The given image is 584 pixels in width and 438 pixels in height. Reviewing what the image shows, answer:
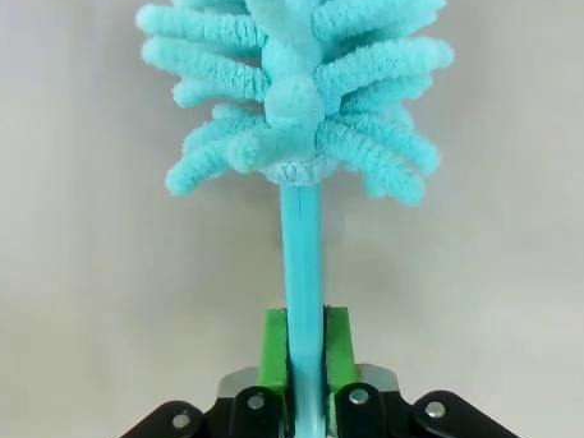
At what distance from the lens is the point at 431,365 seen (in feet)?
0.675

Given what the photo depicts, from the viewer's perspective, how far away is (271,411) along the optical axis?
99mm

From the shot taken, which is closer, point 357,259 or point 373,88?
point 373,88

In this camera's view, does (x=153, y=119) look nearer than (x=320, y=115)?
No

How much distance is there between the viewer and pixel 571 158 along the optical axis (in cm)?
18.2

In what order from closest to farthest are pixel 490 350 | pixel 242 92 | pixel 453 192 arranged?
pixel 242 92 → pixel 453 192 → pixel 490 350

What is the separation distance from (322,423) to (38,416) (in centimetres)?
16.5

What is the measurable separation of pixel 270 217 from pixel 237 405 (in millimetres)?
91

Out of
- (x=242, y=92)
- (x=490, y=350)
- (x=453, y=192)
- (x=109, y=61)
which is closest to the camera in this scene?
(x=242, y=92)

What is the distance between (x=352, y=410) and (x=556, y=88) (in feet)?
0.524

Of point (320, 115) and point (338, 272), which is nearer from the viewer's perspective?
point (320, 115)

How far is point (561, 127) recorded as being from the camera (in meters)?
0.178

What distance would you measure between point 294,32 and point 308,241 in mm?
55

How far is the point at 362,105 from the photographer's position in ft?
0.389

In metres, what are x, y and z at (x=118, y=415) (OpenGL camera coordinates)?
(-0.085, -0.096, -0.203)

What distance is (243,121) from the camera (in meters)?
0.118

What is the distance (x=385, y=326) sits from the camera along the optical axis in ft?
0.648

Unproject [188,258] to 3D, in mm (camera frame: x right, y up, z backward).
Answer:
(-42, -16, -183)

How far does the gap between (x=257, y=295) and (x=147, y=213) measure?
2.19 inches

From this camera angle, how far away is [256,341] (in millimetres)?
195

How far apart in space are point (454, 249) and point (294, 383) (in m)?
0.099

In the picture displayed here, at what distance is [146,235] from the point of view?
0.586 feet

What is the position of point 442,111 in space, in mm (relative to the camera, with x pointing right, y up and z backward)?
(59, 42, -173)
